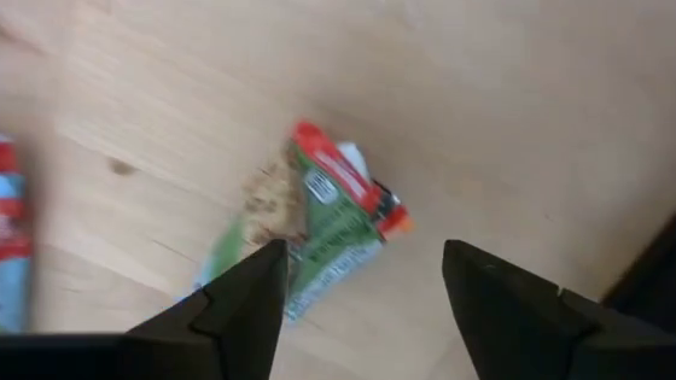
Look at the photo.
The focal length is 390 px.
the bar at (327, 229) distance from lens: 12.8 centimeters
the spot at pixel (530, 48) z-depth: 11.9 centimeters
spatial distance the bar at (327, 229) to the spot at pixel (411, 185): 3.4 centimeters
distance camera to the spot at pixel (542, 249): 14.2 centimeters
the spot at pixel (659, 111) z distance from camera: 12.3 centimeters
the spot at pixel (674, 309) z-depth: 13.0 centimeters
the spot at pixel (411, 185) camera depth: 13.7 centimeters
the spot at pixel (170, 16) observed depth: 12.3 centimeters
